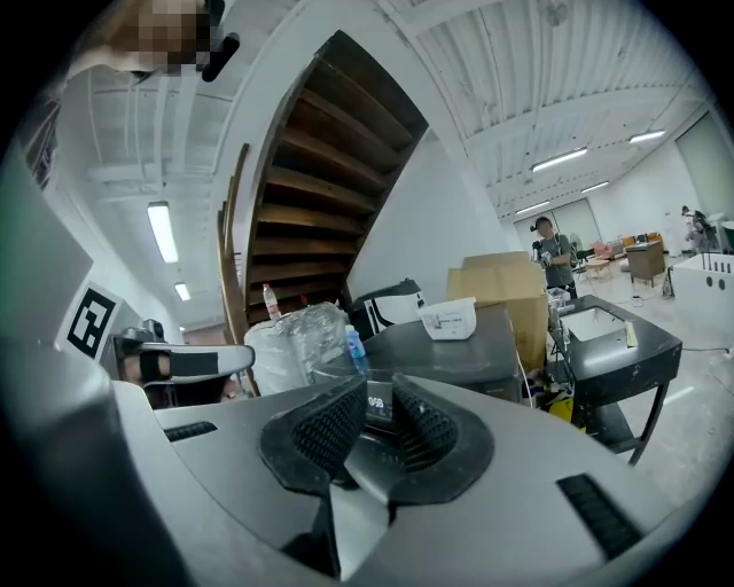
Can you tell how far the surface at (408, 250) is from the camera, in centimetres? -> 171.4 cm
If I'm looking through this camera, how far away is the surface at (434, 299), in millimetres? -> 1656 mm
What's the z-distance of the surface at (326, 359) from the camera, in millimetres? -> 882 mm
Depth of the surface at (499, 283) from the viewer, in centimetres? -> 81.6 cm
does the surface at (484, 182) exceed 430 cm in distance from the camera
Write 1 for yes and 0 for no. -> 0
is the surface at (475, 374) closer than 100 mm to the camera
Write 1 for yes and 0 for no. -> 0
